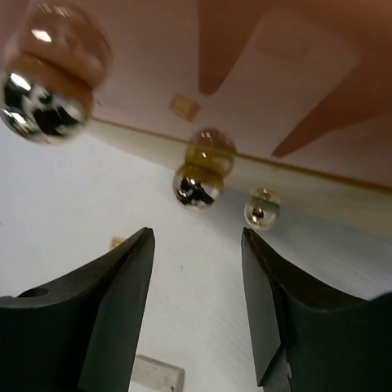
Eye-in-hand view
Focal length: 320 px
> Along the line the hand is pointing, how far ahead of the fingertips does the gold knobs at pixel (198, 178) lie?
0.3 in in the pointing direction.
